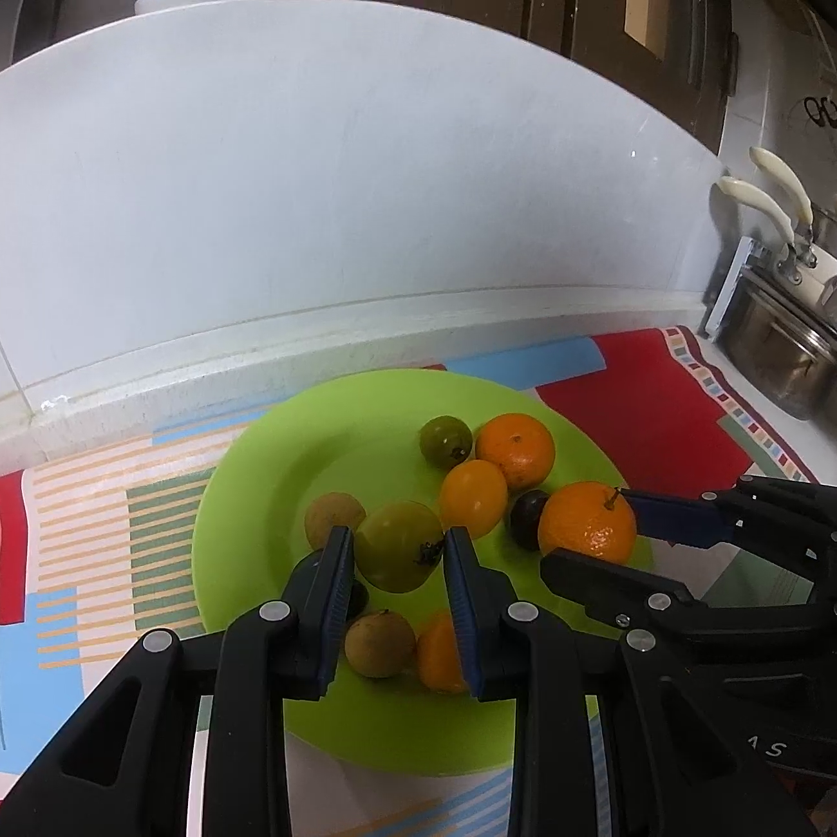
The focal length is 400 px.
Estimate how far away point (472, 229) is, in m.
0.225
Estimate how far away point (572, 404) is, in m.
0.270
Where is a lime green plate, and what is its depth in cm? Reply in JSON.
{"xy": [275, 464], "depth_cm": 19.2}
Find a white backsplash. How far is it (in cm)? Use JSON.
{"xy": [307, 194], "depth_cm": 17.1}
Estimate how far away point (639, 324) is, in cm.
34.5
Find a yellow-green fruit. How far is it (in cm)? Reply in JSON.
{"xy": [397, 548], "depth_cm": 10.4}
